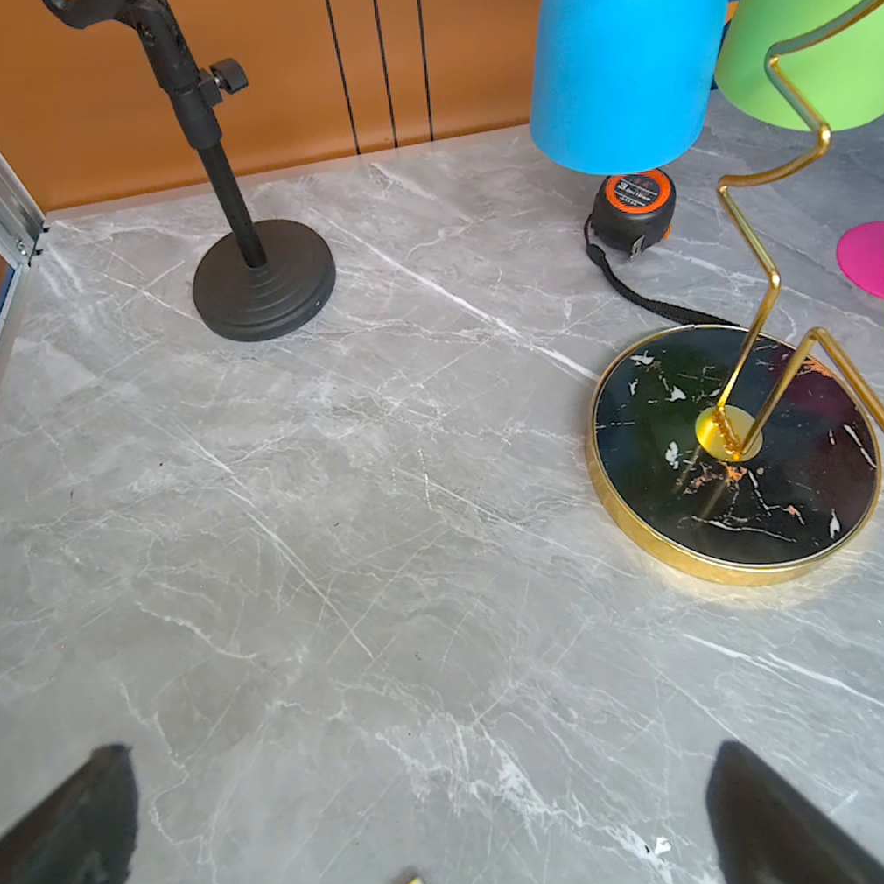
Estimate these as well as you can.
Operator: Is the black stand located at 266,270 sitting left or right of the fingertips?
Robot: left
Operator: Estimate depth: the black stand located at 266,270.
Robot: roughly 17.5 in
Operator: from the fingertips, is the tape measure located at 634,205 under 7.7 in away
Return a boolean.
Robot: false
